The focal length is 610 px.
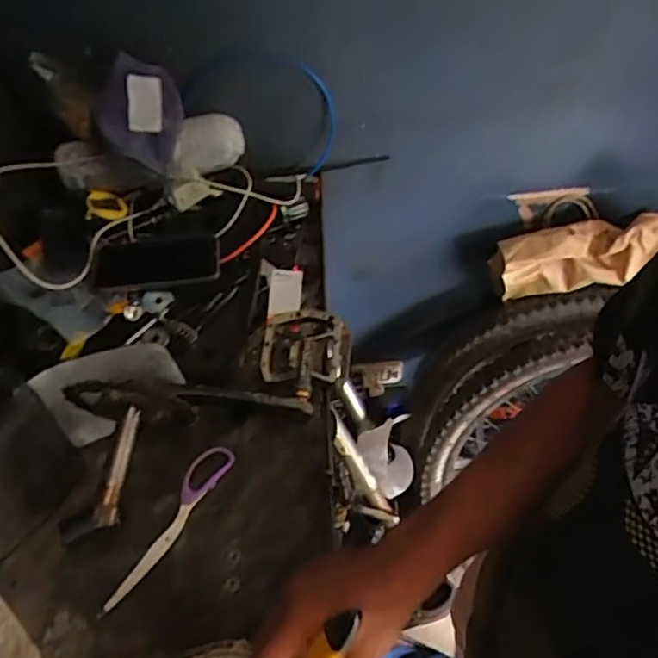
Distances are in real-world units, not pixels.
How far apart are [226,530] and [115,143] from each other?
1.619ft

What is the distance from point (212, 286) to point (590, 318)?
67.8 centimetres

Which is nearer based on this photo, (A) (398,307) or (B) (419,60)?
(B) (419,60)

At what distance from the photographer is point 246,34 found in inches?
30.33

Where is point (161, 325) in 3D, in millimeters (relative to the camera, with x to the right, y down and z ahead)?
(-197, -4, 719)

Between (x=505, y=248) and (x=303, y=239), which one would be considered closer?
(x=303, y=239)

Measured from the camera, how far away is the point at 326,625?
1.378ft

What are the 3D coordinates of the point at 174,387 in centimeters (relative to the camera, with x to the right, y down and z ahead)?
(-16.1, 6.2, 63.9)

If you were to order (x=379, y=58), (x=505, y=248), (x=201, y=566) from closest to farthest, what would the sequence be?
(x=201, y=566) < (x=379, y=58) < (x=505, y=248)

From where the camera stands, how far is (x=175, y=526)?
24.52 inches

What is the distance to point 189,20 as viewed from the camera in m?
0.74

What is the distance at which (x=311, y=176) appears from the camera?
0.93 meters

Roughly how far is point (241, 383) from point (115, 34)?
0.46 metres

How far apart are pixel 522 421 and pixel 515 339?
0.62m

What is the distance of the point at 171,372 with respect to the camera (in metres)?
0.67

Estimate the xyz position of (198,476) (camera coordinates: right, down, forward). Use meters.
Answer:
(-0.139, 0.157, 0.652)

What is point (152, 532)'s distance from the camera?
2.022 ft

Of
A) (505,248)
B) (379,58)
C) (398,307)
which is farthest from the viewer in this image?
(398,307)

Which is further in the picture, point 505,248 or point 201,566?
point 505,248

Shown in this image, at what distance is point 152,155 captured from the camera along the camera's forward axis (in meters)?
0.80

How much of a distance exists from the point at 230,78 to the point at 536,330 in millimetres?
662

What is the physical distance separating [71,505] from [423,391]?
2.306 feet

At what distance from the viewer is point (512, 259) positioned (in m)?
1.00
